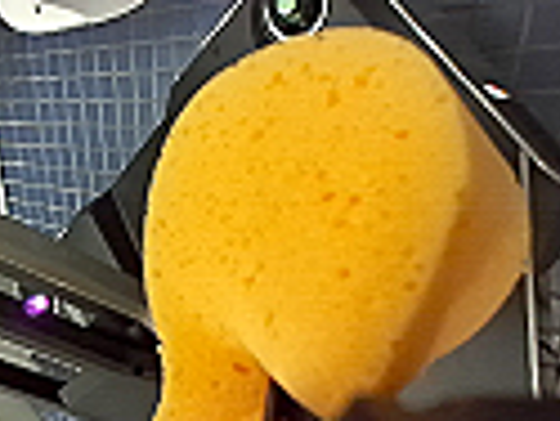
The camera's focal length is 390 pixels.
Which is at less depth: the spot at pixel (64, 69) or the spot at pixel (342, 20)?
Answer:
the spot at pixel (342, 20)
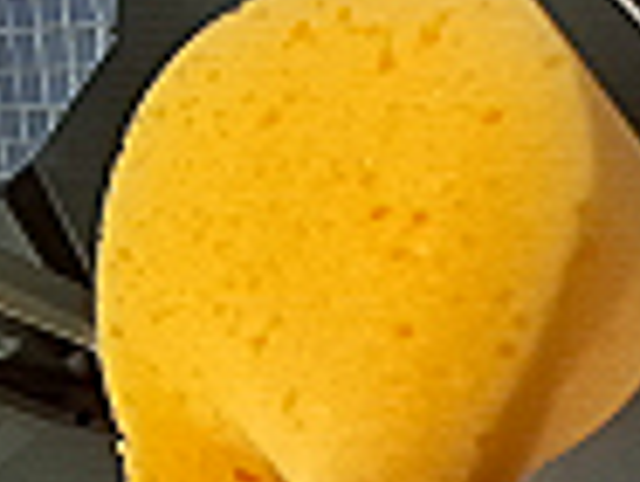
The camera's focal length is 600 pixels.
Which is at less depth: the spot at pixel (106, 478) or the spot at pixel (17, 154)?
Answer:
the spot at pixel (106, 478)
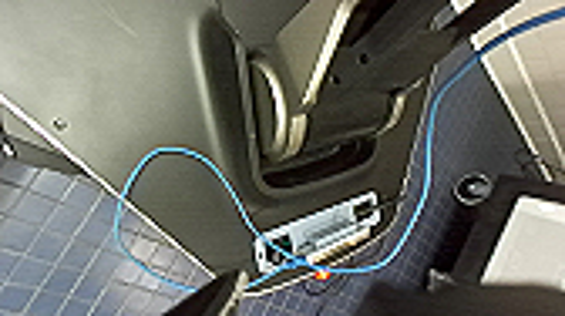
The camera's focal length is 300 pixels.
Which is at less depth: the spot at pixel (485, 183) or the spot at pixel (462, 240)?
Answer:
the spot at pixel (485, 183)
